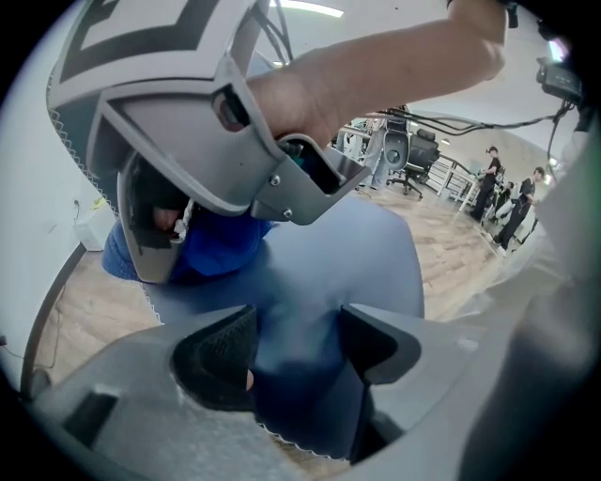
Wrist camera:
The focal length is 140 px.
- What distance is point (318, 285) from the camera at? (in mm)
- About 136 mm.
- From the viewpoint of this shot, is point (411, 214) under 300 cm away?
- yep
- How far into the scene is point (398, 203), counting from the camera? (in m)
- 1.57 m, roughly.
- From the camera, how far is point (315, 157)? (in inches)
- Around 3 in.
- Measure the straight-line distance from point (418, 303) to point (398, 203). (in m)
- I get 1.90 m.
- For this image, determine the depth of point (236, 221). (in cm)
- About 11 cm from the camera.
